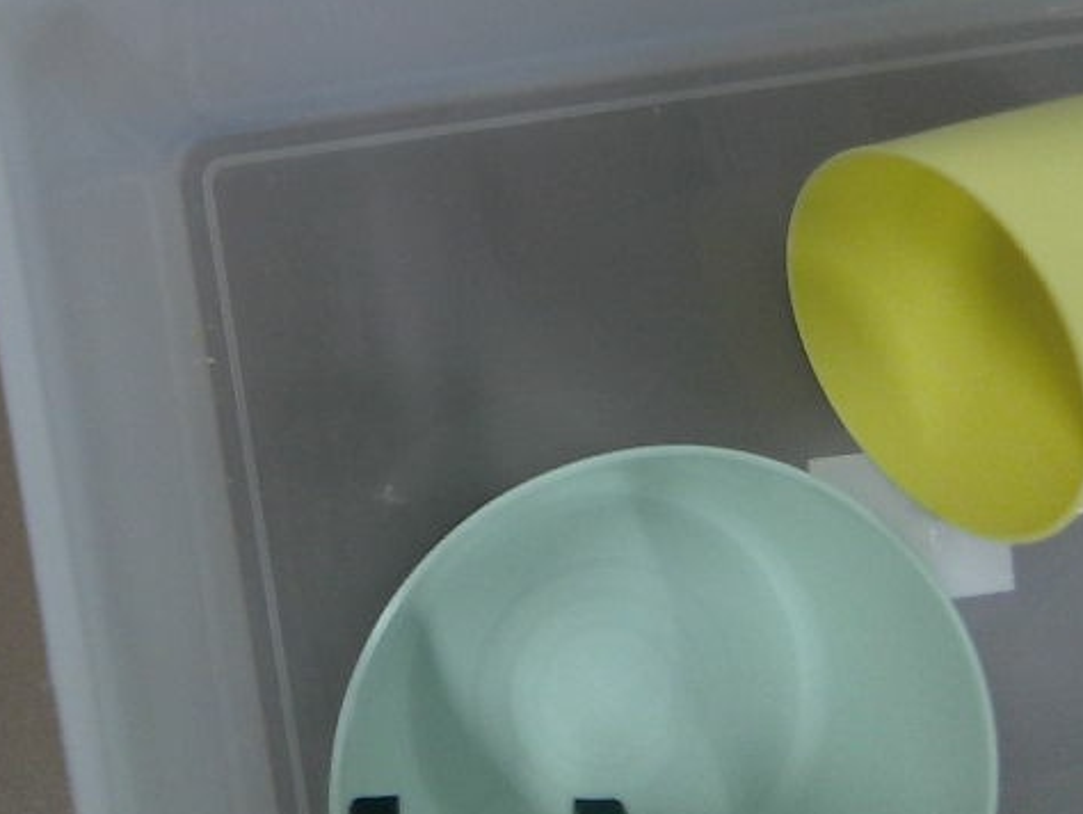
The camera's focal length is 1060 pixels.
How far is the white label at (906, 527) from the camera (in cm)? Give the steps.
True span ≈ 5.4 cm
Edge pixels: (809, 467), (1010, 591)
Span in the image = sqrt((1010 - 809)^2 + (591 - 467)^2) = 236 px
Depth = focal length * true span / span in the image = 1060 * 5.4 / 236 = 24.3 cm
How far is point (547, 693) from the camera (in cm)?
22.5
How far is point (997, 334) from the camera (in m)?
0.210
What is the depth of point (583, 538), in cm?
22.2
